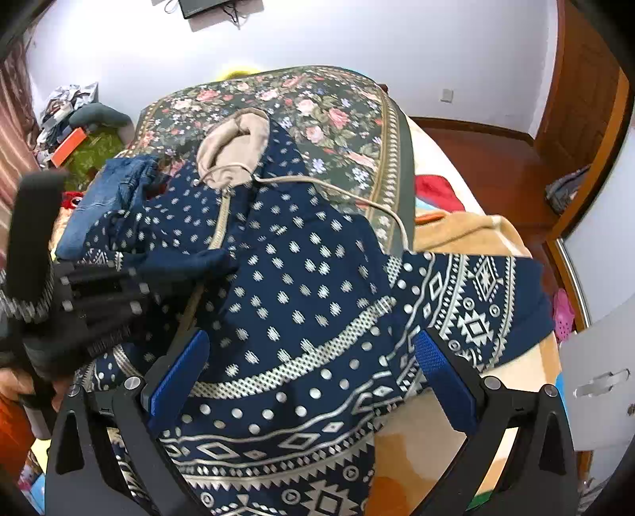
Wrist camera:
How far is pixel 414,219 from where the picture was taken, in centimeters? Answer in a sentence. In this image, the depth of pixel 414,219 is roughly 27.9 centimeters.
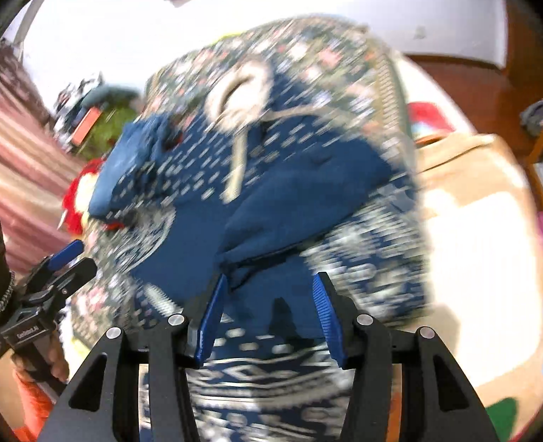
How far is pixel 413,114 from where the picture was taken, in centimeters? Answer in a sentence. In this image, the depth of pixel 413,114 is roughly 27.5 centimeters.
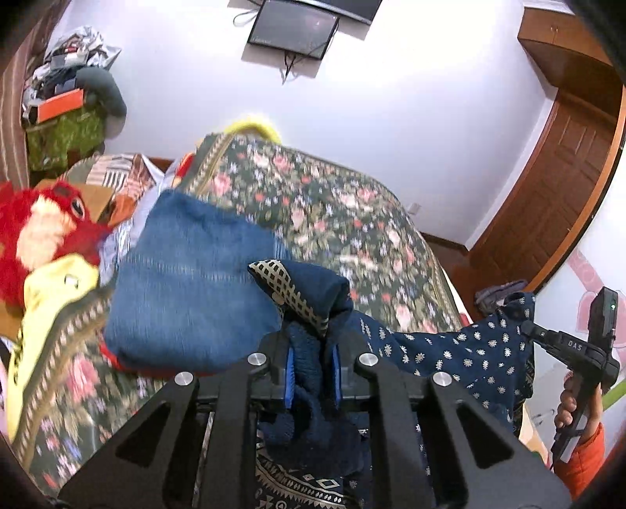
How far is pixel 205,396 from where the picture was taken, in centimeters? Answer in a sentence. In this image, the depth of pixel 205,396 is roughly 6.0 centimeters.
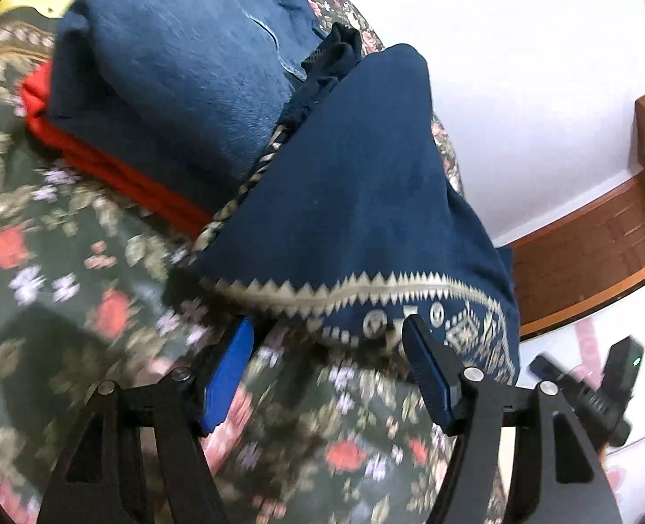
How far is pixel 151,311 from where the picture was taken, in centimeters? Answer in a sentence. In this image, the depth of pixel 151,311 is roughly 11.4 centimeters.
